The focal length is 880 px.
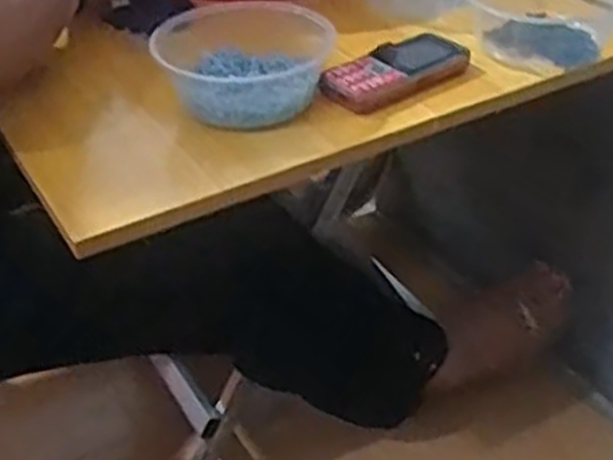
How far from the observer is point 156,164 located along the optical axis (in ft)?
2.48

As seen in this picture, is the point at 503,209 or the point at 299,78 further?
the point at 503,209

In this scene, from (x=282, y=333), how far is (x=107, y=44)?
349mm

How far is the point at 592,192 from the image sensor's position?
3.717 feet

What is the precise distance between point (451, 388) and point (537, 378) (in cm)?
10.9

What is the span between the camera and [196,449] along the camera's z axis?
1008mm

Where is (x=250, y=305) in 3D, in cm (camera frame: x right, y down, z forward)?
(-5.8, 7.8, 91.6)

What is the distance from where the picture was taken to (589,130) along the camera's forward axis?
3.707 ft

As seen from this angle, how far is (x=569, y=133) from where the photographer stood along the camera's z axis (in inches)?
46.11

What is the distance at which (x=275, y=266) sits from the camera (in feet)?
2.98

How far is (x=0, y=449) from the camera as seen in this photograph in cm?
108.2

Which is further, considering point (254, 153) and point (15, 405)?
point (15, 405)

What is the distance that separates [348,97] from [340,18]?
0.23 m

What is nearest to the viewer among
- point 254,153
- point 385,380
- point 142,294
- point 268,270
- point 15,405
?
point 254,153

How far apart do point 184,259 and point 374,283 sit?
0.23 metres

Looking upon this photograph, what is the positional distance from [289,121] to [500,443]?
1.745 feet

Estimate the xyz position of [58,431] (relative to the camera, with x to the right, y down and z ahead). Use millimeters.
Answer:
(-310, 252, 1104)

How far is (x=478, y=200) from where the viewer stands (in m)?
1.30

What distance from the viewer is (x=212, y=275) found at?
86.8cm

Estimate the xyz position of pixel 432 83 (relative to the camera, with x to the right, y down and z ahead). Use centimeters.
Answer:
(10.2, -11.8, 71.1)

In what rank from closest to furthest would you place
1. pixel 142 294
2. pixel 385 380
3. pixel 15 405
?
pixel 142 294, pixel 385 380, pixel 15 405

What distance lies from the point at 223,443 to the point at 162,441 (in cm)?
10.6

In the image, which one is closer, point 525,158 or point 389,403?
point 389,403
